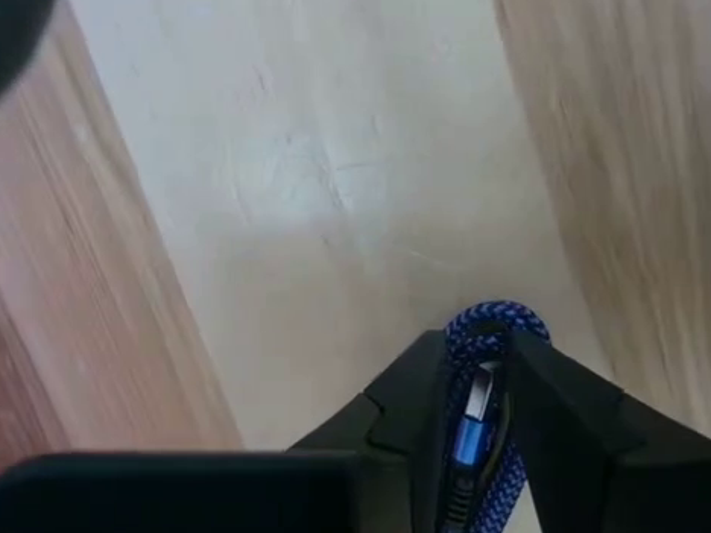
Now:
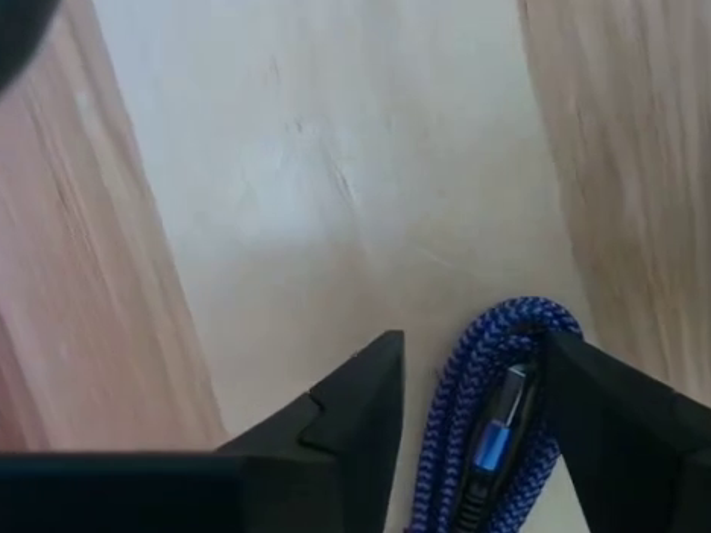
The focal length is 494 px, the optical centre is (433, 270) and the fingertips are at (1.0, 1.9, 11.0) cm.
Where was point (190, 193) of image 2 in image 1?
[187, 208]
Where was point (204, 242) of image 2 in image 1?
[203, 252]
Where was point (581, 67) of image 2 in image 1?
[562, 63]
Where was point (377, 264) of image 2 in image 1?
[370, 266]
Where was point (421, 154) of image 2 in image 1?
[407, 158]
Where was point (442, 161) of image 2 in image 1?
[428, 164]
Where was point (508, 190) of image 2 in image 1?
[494, 189]
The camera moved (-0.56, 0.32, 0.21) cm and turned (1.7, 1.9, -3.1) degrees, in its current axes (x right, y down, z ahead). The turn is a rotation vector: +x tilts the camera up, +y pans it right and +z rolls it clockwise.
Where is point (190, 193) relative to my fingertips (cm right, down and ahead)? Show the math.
In image 1: (187, 208)
Lens distortion: small
Corrected for the turn = (187, 208) rotated by (-1.7, -1.9, 3.1) degrees = (171, 208)
Parallax in x = 171 - 190 = -19 px
Pixels from centre = 171 - 433 = -262 px
Depth = (focal length × move right - pixels from centre × move ahead) / parallax = (494 × (-0.56) - (-262) × 0.21) / (-19) = (-276.64 - (-55.02)) / (-19) = -221.62 / (-19) = 11.7 cm
Right of the camera = (x - centre x) × depth / focal length = (190 - 433) × 11.7 / 494 = -5.8 cm
Down from the camera = (y - centre y) × depth / focal length = (193 - 270) × 11.7 / 494 = -1.8 cm
Offset = (right, down, depth) - fingertips = (-5.8, -1.8, 11.7) - (1.0, 1.9, 11.0) = (-6.8, -3.7, 0.7) cm
Between the fingers? no
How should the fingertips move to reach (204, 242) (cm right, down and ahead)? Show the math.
In image 1: (203, 252)
Lens distortion: small
Corrected for the turn = (203, 252) rotated by (-1.7, -1.9, 3.1) degrees = (184, 253)
Parallax in x = 184 - 204 = -20 px
Pixels from centre = 184 - 433 = -249 px
Depth = (focal length × move right - pixels from centre × move ahead) / parallax = (494 × (-0.56) - (-249) × 0.21) / (-20) = (-276.64 - (-52.29)) / (-20) = -224.35 / (-20) = 11.2 cm
Right of the camera = (x - centre x) × depth / focal length = (204 - 433) × 11.2 / 494 = -5.2 cm
Down from the camera = (y - centre y) × depth / focal length = (242 - 270) × 11.2 / 494 = -0.6 cm
Offset = (right, down, depth) - fingertips = (-5.2, -0.6, 11.2) - (1.0, 1.9, 11.0) = (-6.2, -2.5, 0.2) cm
Between the fingers? no
